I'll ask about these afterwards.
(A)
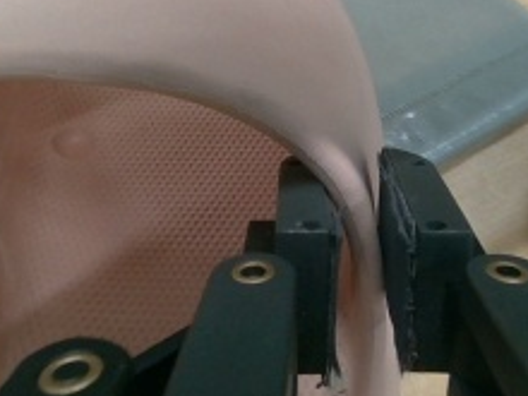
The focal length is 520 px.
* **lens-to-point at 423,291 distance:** 3.0 inches
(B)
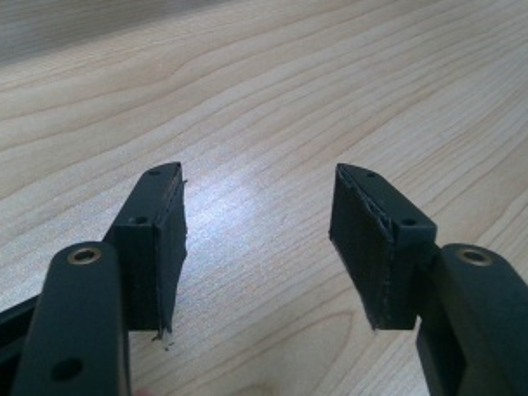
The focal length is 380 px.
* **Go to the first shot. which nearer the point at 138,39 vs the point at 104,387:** the point at 104,387
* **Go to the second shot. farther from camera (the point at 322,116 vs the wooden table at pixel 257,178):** the point at 322,116
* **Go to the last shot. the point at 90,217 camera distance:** 4.9 inches
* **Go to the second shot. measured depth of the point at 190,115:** 6.2 inches
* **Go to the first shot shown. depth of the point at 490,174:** 7.5 inches
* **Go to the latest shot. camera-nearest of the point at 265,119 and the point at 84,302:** the point at 84,302
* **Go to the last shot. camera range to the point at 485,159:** 7.8 inches
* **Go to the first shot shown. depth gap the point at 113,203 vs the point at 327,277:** 2.6 inches
